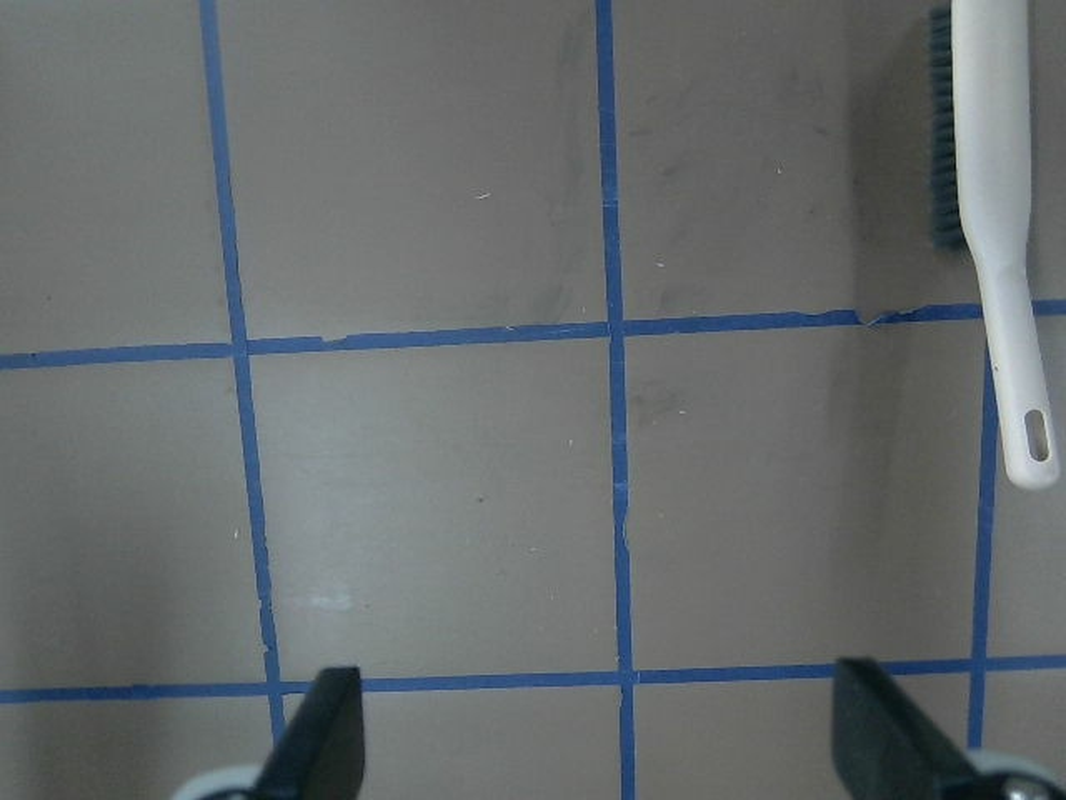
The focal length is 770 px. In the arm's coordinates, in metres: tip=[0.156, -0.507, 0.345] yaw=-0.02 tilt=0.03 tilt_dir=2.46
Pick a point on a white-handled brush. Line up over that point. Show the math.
White-handled brush: at (978, 42)
Where the gripper would land: (572, 445)
Offset right in the picture ≈ 0.218 m
Offset up in the picture ≈ 0.221 m
Picture right, in the arm's axes = (cos(yaw), sin(yaw)) = (cos(-0.02), sin(-0.02)) = (1.000, -0.020)
Picture up, in the arm's axes = (-sin(yaw), cos(yaw)) = (0.020, 1.000)
Move = offset right · picture right + offset up · picture up = 0.218 · (1.000, -0.020) + 0.221 · (0.020, 1.000) = (0.222, 0.217) m
Target = tip + move = (0.156, -0.507) + (0.222, 0.217) = (0.378, -0.290) m
Length of the move = √(0.222² + 0.217²) = 0.310 m
Lined up already (within 0.02 m)? 0.310 ≥ 0.02, so no
